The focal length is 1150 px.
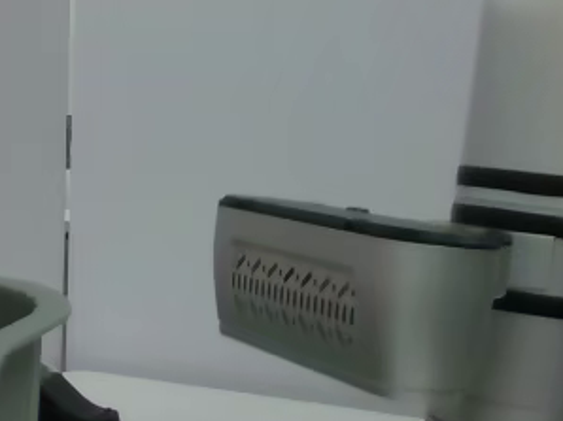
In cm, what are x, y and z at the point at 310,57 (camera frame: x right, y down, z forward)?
(2.1, -11.3, 85.6)

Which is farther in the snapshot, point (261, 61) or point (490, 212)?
point (261, 61)

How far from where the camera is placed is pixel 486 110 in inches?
14.95

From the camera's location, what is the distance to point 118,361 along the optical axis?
2.996 ft

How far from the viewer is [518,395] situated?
36.3 cm

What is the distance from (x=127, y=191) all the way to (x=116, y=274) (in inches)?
2.66

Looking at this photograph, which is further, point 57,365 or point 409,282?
point 57,365

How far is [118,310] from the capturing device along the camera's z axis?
0.909m

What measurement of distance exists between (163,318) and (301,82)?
0.215m

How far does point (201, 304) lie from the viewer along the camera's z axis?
0.894m

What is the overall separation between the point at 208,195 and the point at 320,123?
0.102m

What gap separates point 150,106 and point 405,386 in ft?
1.854

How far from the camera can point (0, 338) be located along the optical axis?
278 mm

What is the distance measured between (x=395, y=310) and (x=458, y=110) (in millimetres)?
514

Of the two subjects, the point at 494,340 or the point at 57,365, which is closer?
the point at 494,340

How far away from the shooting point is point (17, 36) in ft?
2.655

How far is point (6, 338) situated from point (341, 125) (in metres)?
0.598

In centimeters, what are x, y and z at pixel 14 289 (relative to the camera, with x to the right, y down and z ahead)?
(-8.0, 2.4, 33.8)

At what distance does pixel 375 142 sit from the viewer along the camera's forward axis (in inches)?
33.68

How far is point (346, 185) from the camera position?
0.863 m

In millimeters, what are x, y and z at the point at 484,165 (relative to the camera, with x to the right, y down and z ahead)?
(65, -15, 376)
